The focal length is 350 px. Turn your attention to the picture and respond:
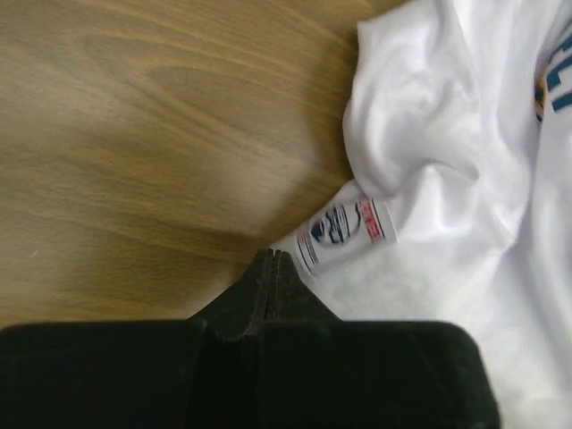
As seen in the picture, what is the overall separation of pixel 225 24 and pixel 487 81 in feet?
0.422

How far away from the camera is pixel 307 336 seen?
3.3cm

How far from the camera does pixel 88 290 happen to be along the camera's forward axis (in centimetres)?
14.1

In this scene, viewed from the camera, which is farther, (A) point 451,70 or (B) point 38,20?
(A) point 451,70

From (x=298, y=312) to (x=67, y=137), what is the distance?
10.9cm

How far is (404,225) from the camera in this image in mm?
148

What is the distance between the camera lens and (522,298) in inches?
7.75

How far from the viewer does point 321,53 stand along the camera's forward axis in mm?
157

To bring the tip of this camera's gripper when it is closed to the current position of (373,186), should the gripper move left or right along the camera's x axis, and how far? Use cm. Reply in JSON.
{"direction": "right", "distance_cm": 4.6}

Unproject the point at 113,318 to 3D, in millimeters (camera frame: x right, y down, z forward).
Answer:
(-74, 42, 147)

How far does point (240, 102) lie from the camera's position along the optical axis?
0.488 ft

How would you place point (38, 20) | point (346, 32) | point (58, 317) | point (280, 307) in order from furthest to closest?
point (346, 32) > point (58, 317) > point (38, 20) > point (280, 307)

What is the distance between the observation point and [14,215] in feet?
0.416

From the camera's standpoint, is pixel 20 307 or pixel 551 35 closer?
pixel 20 307

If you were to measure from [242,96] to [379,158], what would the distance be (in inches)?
2.61

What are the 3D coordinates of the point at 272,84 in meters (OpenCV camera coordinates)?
(-0.007, -0.059, 0.152)

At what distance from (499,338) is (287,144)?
0.541ft

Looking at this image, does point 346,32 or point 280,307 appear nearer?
point 280,307

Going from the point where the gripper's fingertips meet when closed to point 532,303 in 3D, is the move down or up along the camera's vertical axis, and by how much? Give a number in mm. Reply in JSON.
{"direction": "down", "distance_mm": 31}

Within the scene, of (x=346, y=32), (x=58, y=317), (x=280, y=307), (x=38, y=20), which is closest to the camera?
(x=280, y=307)

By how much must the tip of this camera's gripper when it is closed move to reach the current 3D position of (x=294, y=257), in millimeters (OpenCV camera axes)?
(9, 1, 6)

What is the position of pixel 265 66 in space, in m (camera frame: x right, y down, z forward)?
(-0.010, -0.066, 0.150)

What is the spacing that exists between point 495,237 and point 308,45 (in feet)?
0.422

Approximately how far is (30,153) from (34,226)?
0.089 feet

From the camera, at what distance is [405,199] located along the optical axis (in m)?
0.151

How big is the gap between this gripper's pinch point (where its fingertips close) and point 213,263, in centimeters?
3.0

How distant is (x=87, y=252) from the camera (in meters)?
0.138
